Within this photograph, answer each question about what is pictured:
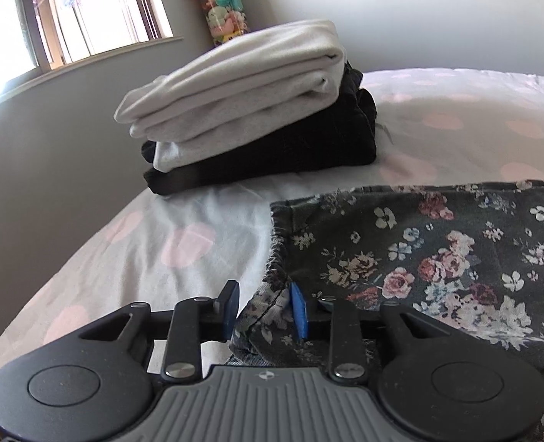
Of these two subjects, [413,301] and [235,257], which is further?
[235,257]

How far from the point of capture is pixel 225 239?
284 mm

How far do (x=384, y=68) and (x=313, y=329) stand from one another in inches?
73.19

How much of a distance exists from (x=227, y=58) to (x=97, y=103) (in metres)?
1.108

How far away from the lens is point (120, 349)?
0.063m

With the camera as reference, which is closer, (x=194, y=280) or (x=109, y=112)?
(x=194, y=280)

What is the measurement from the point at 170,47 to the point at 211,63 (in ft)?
4.802

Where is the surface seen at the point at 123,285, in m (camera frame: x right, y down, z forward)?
(-0.151, 0.066, 0.261)

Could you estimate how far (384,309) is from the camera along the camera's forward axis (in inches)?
3.62

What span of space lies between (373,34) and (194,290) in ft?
5.967

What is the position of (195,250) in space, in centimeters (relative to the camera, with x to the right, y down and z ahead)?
(-7.7, 3.0, 28.2)

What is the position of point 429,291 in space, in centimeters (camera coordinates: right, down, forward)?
(9.5, 4.2, 15.0)

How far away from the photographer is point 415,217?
0.189 metres

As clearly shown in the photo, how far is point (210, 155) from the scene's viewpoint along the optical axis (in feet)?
1.111

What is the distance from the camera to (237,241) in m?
0.275

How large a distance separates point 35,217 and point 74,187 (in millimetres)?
219

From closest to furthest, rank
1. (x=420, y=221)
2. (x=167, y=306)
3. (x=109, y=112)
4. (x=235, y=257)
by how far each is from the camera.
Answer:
1. (x=420, y=221)
2. (x=167, y=306)
3. (x=235, y=257)
4. (x=109, y=112)

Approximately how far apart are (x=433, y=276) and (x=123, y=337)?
16.7 cm

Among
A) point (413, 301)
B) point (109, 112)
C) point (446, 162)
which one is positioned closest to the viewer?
point (413, 301)

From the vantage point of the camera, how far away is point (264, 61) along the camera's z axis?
24.2 centimetres

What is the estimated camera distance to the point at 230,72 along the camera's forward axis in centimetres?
25.6

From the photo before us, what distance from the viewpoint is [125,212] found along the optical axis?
42.1cm

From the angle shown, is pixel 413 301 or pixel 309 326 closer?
pixel 309 326
